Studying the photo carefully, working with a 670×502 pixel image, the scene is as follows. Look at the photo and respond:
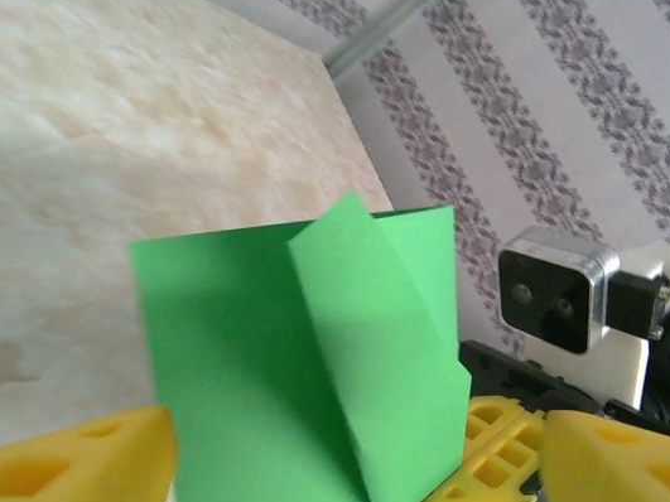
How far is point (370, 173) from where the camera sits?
78.5cm

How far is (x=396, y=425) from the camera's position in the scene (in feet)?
0.459

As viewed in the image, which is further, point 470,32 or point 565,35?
point 470,32

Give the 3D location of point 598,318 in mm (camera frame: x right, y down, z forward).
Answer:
(102, 26, 188)

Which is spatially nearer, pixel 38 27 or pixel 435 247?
pixel 435 247

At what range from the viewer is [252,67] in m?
0.654

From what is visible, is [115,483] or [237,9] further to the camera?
[237,9]

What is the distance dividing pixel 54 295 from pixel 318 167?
1.326 ft

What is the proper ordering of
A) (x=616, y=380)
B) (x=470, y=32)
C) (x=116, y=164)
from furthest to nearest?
1. (x=470, y=32)
2. (x=116, y=164)
3. (x=616, y=380)

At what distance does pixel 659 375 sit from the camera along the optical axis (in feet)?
0.776

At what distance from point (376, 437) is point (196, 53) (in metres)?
0.539

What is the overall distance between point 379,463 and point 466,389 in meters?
0.041

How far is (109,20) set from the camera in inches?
18.84

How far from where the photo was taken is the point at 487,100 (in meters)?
0.772

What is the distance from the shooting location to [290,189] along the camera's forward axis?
0.582 meters

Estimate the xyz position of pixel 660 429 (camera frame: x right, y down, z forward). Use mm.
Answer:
(129, 71, 189)

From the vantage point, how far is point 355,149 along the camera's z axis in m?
0.780

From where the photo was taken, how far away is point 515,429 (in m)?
0.185

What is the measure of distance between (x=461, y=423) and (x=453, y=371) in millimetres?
25

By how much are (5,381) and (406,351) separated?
24.5 centimetres

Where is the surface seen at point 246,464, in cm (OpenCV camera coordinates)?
(-2.1, 5.1, 11.8)

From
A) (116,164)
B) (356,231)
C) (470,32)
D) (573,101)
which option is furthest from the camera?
(470,32)

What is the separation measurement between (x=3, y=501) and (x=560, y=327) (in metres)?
0.191
